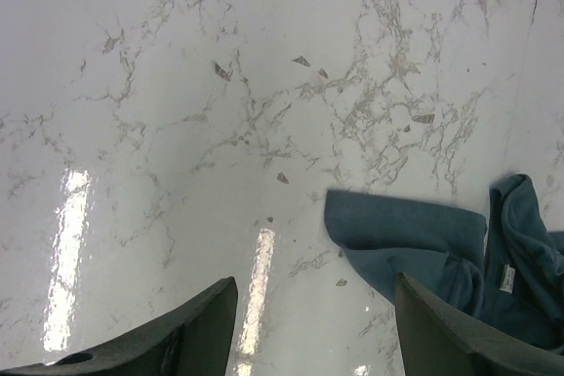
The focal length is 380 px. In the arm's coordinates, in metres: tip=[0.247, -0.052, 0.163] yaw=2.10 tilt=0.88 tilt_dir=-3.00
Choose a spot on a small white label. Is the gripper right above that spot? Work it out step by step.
Small white label: pixel (505, 287)
Spot straight below the gripper: (230, 244)
Error right in the image ≈ 0.276 m
Error up in the image ≈ -0.057 m
Image right, in the arm's axes = (cos(yaw), sin(yaw)) = (cos(2.10), sin(2.10)) = (-0.505, 0.863)
Image up, in the arm's axes = (-sin(yaw), cos(yaw)) = (-0.863, -0.505)
Move = error right × image right + error up × image up = 0.276 × (-0.505, 0.863) + (-0.057) × (-0.863, -0.505) = (-0.090, 0.267) m
Goal = tip + move = (0.247, -0.052) + (-0.090, 0.267) = (0.157, 0.215) m
Length of the move = √((-0.090)² + 0.267²) = 0.282 m
Lined up (within 0.02 m)? 0.282 ≥ 0.02, so no
